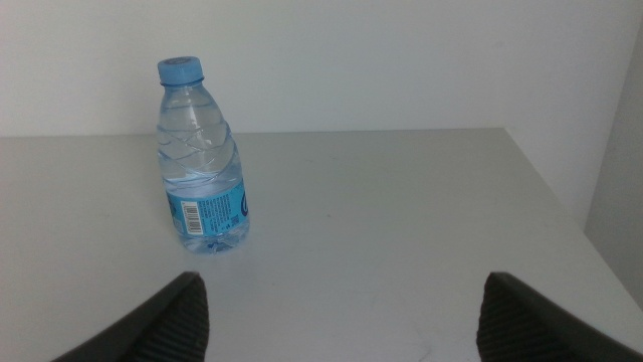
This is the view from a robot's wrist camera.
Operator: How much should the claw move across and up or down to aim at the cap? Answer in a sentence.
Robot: Slide 11.1cm left and 3.4cm up.
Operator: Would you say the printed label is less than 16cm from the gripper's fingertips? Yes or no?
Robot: no
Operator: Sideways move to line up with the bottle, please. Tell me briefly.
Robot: Something like 10.4cm left.
